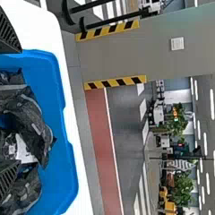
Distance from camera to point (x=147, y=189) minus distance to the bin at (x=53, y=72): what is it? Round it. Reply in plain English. by 6.3 meters
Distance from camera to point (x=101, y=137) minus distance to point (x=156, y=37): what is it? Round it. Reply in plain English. by 0.9 meters
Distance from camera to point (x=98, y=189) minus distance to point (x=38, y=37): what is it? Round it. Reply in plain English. by 2.3 meters
